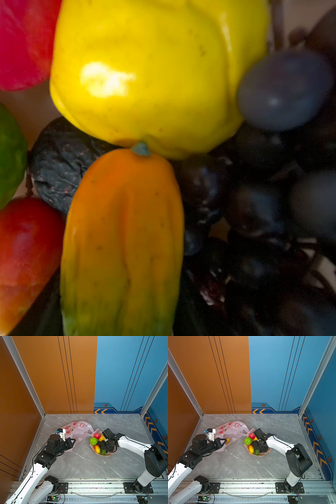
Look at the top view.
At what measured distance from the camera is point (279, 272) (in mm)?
79

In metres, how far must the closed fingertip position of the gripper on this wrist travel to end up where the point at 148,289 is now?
0.04

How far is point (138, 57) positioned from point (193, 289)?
0.08 m

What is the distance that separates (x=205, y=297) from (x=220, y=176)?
0.07 meters

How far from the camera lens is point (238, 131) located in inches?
2.78

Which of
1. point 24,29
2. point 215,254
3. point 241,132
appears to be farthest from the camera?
point 215,254

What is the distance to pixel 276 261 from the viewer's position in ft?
0.26

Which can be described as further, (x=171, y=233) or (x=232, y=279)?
(x=232, y=279)

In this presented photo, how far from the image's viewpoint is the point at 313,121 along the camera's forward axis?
5.6cm

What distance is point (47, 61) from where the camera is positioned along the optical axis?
0.182ft

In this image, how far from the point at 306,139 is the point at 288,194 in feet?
0.05

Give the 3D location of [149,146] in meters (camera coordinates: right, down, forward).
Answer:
(-0.007, -0.007, 0.068)

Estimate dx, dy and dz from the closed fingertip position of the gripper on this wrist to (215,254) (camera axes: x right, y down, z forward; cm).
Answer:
(4.6, -0.8, 1.0)

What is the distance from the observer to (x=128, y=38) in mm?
46

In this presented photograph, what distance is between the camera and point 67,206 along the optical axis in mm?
88

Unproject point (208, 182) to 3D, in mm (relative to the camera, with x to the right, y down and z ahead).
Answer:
(13, 5, 70)

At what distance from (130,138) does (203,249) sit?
7.1 cm

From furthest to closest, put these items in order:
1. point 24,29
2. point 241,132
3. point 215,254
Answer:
point 215,254
point 241,132
point 24,29

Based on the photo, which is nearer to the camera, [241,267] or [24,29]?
[24,29]

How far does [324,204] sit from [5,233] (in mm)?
115

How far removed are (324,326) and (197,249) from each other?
0.04 meters

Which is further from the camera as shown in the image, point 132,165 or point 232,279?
point 232,279

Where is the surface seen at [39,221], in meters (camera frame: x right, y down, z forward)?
(-0.065, 0.026, 0.084)

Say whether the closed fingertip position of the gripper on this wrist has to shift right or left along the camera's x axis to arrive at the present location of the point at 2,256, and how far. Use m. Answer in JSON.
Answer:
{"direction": "left", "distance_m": 0.049}

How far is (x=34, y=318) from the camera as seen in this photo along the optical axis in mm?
53

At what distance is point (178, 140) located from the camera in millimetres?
66
